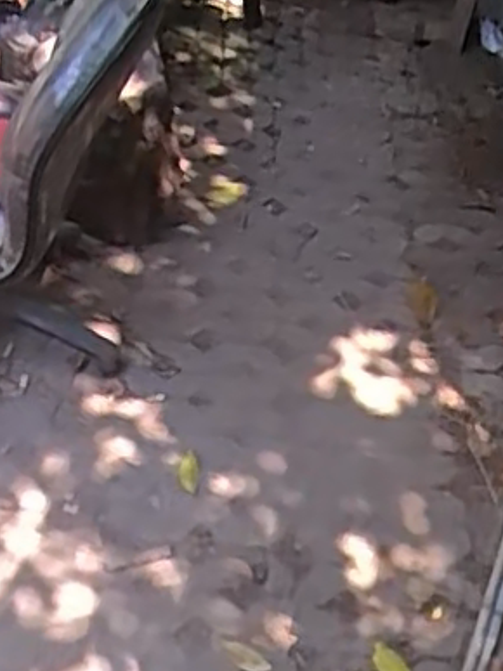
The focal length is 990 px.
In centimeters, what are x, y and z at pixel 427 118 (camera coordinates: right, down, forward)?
(45.5, -55.8, 251.0)

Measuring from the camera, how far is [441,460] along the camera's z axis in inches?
68.97

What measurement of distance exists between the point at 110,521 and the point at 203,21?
1.61 metres

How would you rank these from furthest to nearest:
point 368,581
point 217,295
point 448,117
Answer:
point 448,117 → point 217,295 → point 368,581

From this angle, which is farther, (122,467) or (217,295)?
(217,295)

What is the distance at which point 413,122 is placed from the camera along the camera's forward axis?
2523 mm

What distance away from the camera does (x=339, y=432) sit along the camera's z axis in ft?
5.85

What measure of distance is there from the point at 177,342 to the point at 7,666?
2.114 ft

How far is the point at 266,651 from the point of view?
4.916 feet

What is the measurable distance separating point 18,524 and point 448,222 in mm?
1167

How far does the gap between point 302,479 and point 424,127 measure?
1.19 metres

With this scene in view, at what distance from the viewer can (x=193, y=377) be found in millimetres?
1807

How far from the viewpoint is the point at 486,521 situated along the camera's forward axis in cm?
168.5

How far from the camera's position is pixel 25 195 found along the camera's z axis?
1.34 m

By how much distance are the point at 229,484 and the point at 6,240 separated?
0.57 meters

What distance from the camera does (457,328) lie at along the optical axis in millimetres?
1962

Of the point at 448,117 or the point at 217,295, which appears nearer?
the point at 217,295

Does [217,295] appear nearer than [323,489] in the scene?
No

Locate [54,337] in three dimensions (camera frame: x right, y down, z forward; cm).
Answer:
(-35.3, 0.2, 177.9)

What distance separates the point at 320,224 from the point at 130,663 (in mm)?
1041

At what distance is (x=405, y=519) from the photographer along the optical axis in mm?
1673

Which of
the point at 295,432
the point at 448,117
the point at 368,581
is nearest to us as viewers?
the point at 368,581

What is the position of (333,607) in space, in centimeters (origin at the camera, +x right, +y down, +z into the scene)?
(12.5, 41.0, 155.9)
